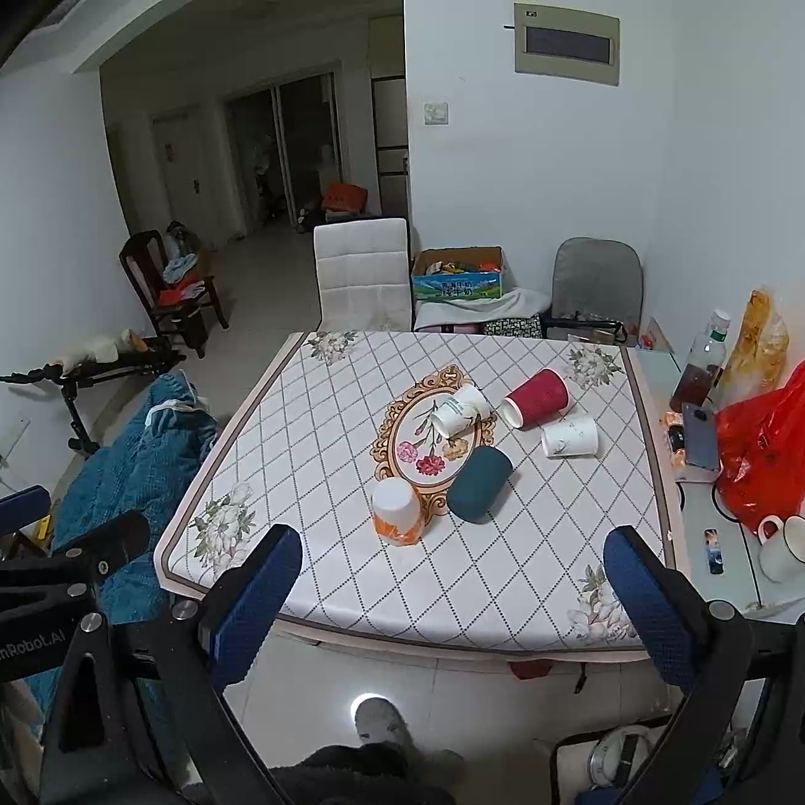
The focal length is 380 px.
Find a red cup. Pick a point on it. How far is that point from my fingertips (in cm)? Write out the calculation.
Where the fingertips would meet: at (455, 525), depth ≈ 12.9 cm
Red cup: at (538, 398), depth ≈ 71.3 cm
Ahead = object depth - fingertip depth = 71.3 - 12.9 = 58.4 cm
Right of the fingertips ≈ 16.2 cm
Down from the fingertips ≈ -7.7 cm
Total distance = √(ahead² + right² + down²) = √(58.4² + 16.2² + (-7.7)²) = 61.1 cm
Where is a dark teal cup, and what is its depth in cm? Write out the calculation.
Pixel: (480, 485)
Edges: (458, 473), (500, 495)
Apparent span = √((500 - 458)² + (495 - 473)²) = 47 px
Real span ≈ 7.7 cm
Distance = focal length · real span / apparent span = 380 · 7.7 / 47 = 62.3 cm
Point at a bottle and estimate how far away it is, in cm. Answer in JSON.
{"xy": [699, 366], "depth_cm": 68.6}
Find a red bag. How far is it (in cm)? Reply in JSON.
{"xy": [770, 446], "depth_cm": 49.7}
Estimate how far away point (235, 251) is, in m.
3.52
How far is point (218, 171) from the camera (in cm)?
324.3
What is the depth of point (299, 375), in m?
0.86
